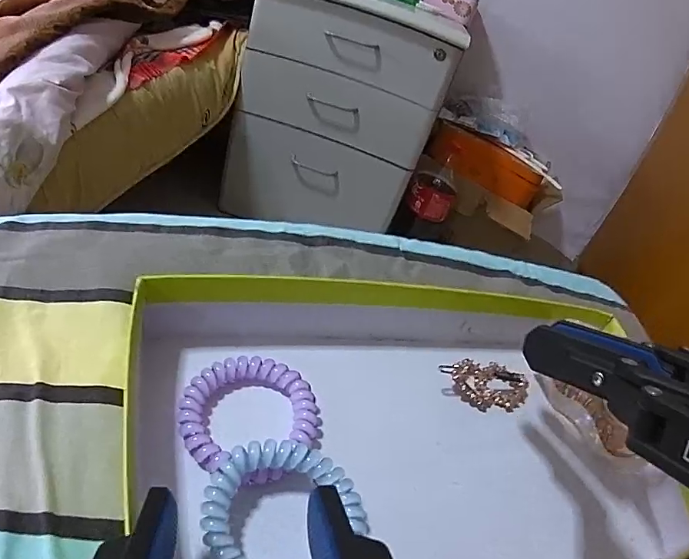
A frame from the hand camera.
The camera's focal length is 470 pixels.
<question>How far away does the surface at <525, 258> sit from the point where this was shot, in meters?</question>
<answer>I'd say 1.444 m.</answer>
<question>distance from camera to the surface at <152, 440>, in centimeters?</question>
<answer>I'd say 14.4 cm.</answer>
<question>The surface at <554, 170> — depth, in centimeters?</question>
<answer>Around 129.0 cm.</answer>
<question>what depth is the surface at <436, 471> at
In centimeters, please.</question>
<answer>About 17.7 cm from the camera.</answer>
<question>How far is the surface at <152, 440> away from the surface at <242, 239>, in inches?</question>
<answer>~4.8 in</answer>
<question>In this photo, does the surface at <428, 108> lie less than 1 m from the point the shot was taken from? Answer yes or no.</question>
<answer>Yes.</answer>
